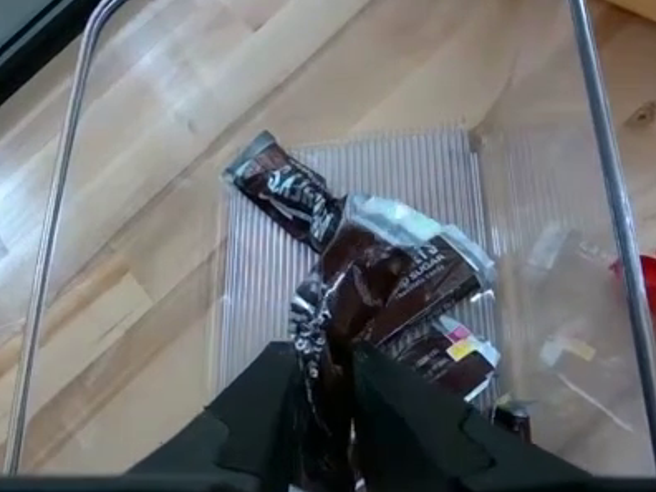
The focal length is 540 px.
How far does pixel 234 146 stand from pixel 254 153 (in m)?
0.025

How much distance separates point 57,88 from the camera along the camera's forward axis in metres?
0.319

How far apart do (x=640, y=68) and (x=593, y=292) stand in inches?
4.15

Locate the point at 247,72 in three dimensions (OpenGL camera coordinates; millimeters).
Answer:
(-45, 95, -294)

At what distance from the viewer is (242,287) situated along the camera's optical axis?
0.811 feet

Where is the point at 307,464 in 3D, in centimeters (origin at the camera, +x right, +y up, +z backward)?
(-0.4, -4.1, -9.8)

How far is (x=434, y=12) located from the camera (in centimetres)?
28.4

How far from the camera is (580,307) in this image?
0.724 feet

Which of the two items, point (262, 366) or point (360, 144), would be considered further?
point (360, 144)

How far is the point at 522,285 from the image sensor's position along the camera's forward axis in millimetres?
227

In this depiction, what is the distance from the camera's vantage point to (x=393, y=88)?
273 millimetres

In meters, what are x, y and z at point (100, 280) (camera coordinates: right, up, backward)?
(-0.118, -0.018, -0.265)

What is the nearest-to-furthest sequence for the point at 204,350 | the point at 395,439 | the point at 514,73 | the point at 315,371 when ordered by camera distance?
the point at 395,439
the point at 315,371
the point at 204,350
the point at 514,73

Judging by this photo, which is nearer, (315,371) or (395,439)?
(395,439)

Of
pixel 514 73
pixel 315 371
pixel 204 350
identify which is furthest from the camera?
pixel 514 73

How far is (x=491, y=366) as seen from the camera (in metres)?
0.207

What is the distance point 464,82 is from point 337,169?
7.3 cm

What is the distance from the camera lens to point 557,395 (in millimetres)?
210

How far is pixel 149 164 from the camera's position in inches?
11.22

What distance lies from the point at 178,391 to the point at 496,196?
0.166 m

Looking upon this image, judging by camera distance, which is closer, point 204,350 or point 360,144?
point 204,350

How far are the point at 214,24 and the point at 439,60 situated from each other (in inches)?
5.19
